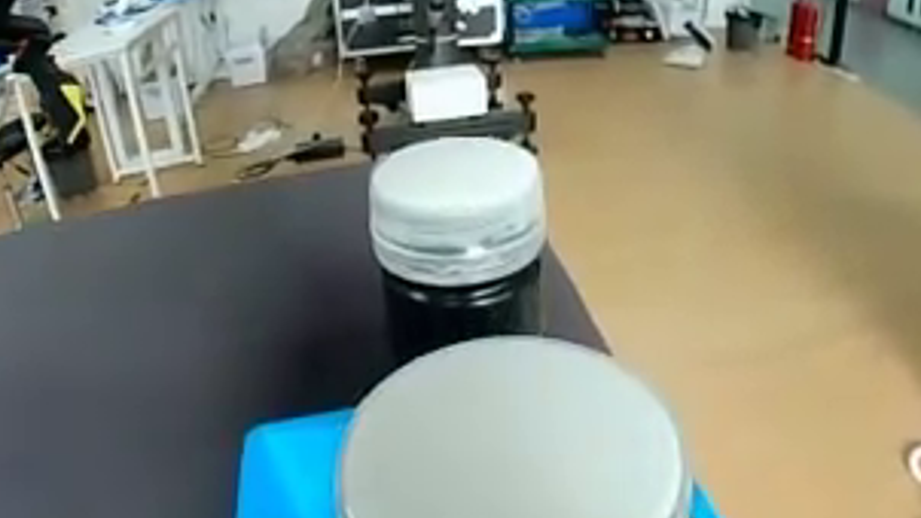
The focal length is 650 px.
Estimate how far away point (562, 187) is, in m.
2.277
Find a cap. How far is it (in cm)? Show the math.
Position in the image: (452, 202)
Edges: (370, 213), (544, 213)
Size in the image = 544 − 370 = 174 px
Physical size ≈ 3.8 cm
Depth = focal length × physical size / size in the image = 650 × 3.8 / 174 = 14.2 cm
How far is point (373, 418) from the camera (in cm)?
7.5
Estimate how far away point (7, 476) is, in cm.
28.5
